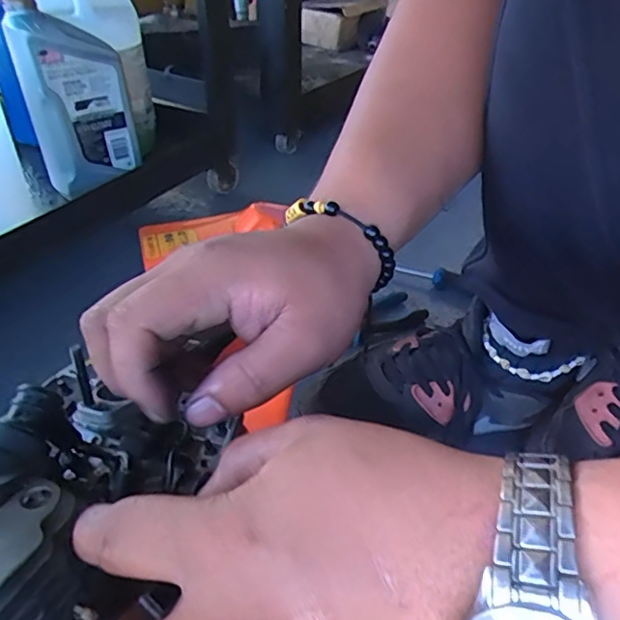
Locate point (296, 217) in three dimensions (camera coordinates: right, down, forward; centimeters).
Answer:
(-0.7, -4.7, 29.1)

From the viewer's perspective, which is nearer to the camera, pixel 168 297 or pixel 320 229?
pixel 168 297

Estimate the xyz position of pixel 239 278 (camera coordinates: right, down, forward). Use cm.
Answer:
(-2.8, -1.2, 22.9)

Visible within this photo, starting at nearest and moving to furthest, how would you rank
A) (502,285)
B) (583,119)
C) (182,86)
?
(583,119)
(502,285)
(182,86)

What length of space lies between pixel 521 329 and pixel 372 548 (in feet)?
0.901

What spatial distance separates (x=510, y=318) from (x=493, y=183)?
9.7cm

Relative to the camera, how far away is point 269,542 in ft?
0.505

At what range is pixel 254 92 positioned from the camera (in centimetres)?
91.1

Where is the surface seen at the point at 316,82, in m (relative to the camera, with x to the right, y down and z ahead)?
(0.014, -0.465, 1.164)

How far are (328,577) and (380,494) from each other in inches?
1.02

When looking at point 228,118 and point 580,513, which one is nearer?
point 580,513

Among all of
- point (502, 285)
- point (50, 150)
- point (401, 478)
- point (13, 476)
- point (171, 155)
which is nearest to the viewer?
point (401, 478)

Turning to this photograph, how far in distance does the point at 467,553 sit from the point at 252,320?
0.126m

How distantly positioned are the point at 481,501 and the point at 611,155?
0.165 metres

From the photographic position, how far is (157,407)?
226 mm

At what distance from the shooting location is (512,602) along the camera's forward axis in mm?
134

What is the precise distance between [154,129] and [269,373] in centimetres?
66.0

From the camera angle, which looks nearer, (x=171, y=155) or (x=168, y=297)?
(x=168, y=297)

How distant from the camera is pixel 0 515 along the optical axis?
0.201 m

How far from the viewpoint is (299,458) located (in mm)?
170

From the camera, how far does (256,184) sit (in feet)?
3.091

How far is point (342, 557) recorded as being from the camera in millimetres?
151

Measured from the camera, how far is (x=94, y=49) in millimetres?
652
